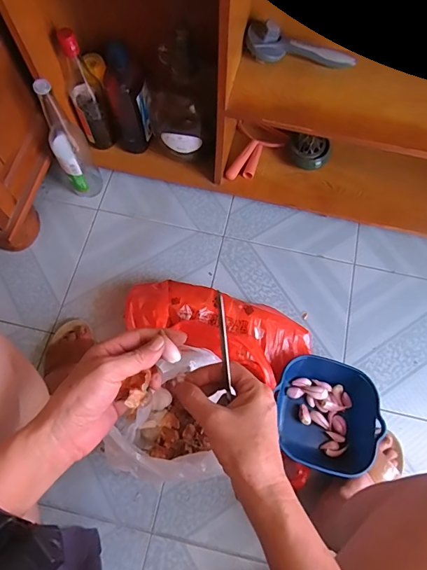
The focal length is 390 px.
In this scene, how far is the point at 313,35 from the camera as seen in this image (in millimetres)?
684

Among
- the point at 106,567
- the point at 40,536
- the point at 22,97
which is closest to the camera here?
the point at 40,536

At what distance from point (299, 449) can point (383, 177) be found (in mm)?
602

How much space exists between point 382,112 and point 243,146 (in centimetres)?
33.1

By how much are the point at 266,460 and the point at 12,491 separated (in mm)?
190

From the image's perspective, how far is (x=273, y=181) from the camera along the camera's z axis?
88.4 centimetres

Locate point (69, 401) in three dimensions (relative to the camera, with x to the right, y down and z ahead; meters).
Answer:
(-0.113, 0.091, 0.306)

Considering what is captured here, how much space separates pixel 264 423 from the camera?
1.062 feet

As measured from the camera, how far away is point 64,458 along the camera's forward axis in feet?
1.027

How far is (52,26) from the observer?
0.687 m

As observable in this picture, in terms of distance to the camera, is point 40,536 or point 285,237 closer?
point 40,536

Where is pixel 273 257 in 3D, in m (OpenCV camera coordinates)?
(0.134, -0.062, 0.874)

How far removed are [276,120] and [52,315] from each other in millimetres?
581

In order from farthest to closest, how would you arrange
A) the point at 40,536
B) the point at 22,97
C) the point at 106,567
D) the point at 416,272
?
the point at 416,272, the point at 22,97, the point at 106,567, the point at 40,536

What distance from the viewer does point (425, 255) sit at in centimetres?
87.7

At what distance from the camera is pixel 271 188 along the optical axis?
0.884m

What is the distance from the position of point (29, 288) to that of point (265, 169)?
58.0 centimetres

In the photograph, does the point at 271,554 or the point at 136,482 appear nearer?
the point at 271,554

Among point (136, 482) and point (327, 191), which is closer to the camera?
point (136, 482)

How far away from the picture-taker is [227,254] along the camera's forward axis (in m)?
0.878

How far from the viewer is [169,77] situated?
0.743 metres

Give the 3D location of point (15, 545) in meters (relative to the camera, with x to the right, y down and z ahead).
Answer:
(-0.139, 0.182, 0.273)

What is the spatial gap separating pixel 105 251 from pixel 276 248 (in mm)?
384
